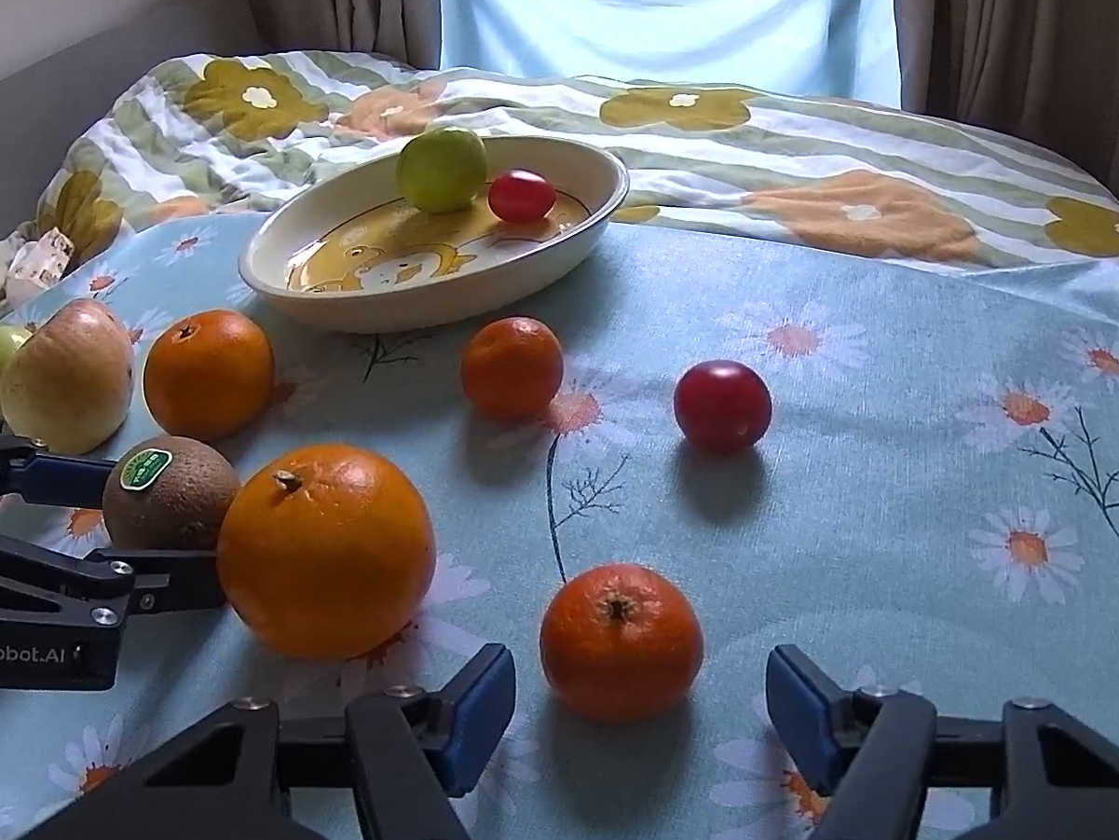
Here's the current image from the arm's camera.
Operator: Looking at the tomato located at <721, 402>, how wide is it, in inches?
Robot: That'd be about 1.2 in.
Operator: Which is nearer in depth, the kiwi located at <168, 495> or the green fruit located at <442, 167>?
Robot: The kiwi is closest.
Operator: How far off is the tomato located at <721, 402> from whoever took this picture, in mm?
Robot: The tomato located at <721, 402> sits about 215 mm away.
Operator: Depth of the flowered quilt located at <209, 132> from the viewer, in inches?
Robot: Close to 39.7 in.
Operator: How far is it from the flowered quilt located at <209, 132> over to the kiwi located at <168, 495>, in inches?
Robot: Best guess: 49.9 in.
